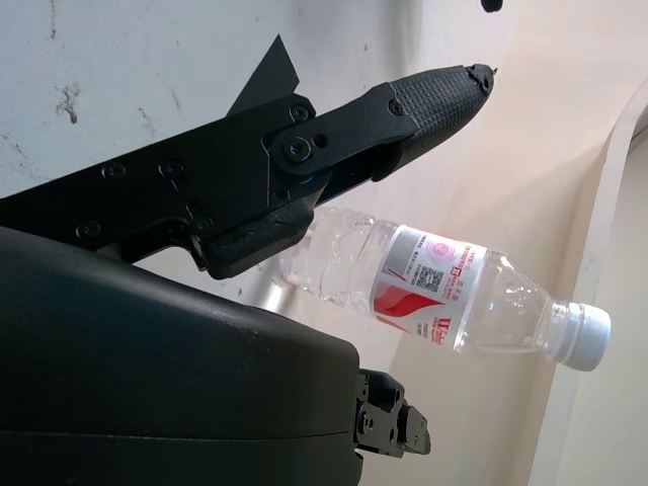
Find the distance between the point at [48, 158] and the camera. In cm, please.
About 11.0 cm
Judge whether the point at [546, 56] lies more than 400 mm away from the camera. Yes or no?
Yes
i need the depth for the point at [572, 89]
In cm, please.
About 100.2 cm
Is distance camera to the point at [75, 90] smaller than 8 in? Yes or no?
Yes
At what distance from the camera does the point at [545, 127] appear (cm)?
About 101.1 cm
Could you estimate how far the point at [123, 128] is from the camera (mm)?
About 127 mm
